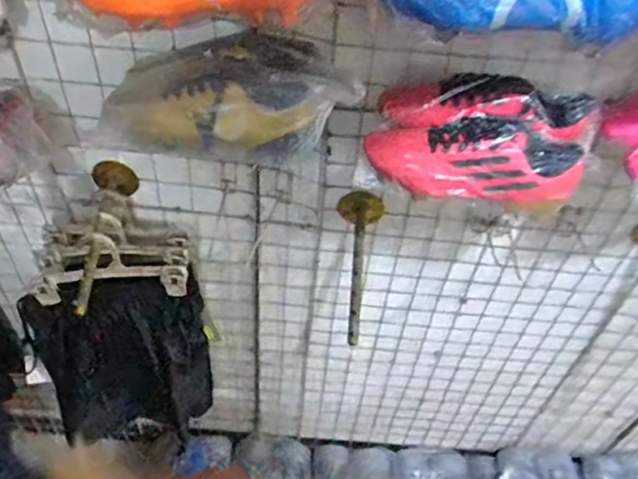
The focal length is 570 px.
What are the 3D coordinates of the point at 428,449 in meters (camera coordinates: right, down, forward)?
(0.297, 0.571, 1.554)

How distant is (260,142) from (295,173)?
0.253m

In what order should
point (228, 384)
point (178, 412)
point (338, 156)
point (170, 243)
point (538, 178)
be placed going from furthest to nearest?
1. point (228, 384)
2. point (178, 412)
3. point (170, 243)
4. point (338, 156)
5. point (538, 178)

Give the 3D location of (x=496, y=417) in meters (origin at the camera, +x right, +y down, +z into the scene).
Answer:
(0.450, 0.452, 1.447)

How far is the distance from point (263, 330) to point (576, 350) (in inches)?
26.31

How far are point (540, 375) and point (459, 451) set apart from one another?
0.385 meters

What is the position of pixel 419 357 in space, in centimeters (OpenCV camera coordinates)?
(22.4, 26.4, 127.5)

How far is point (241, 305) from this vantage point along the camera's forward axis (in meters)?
1.166

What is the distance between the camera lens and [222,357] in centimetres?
132.4

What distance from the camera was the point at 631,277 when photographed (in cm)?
103.5

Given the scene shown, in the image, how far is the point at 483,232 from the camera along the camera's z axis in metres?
0.956

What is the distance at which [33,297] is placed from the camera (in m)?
0.936

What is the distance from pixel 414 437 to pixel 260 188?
0.934 m

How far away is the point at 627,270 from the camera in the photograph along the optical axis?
1.021 meters

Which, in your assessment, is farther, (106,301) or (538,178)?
(106,301)

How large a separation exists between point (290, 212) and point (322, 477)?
0.919m

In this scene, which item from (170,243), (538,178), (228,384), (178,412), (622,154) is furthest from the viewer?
(228,384)

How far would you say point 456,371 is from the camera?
4.322ft

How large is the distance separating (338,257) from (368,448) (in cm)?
76.3

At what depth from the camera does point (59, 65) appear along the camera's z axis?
2.650ft

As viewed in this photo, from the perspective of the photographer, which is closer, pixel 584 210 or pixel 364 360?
pixel 584 210

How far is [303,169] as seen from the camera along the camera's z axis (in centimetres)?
88.4

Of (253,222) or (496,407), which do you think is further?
(496,407)
